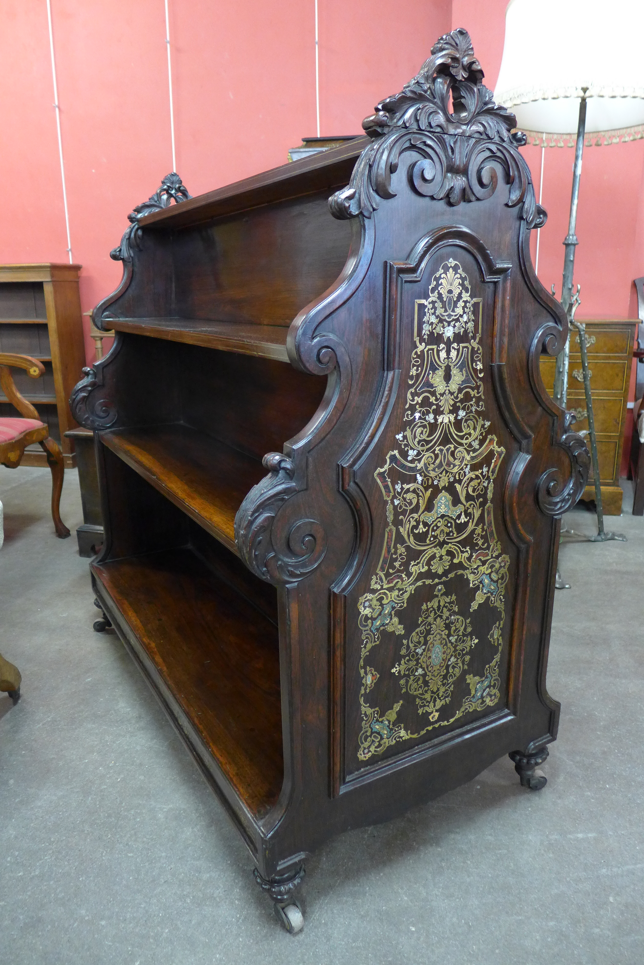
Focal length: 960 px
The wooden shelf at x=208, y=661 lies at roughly 1.947 meters from the camera.
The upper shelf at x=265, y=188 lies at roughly 1.695 meters from the camera.
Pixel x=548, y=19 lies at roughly 2.241 meters from the camera.
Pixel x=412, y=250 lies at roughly 1.415 meters from the camera.
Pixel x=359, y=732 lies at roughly 1.584 meters from the camera.
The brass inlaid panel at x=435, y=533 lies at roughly 1.572 meters from the camera.
